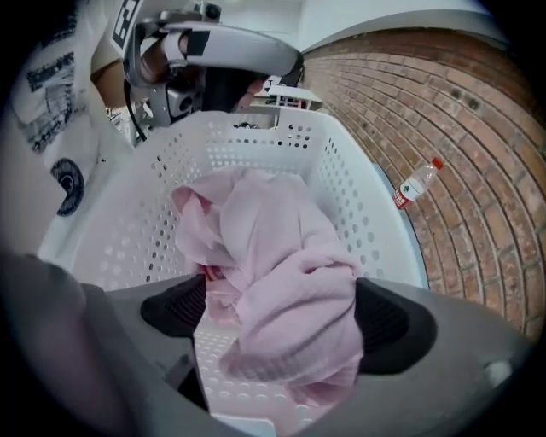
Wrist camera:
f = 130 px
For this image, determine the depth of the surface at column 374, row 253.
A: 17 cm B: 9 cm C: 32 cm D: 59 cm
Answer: B
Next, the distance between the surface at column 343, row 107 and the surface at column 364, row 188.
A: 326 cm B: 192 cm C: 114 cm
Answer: C
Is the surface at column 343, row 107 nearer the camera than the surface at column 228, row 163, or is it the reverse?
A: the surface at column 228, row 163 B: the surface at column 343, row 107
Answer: A
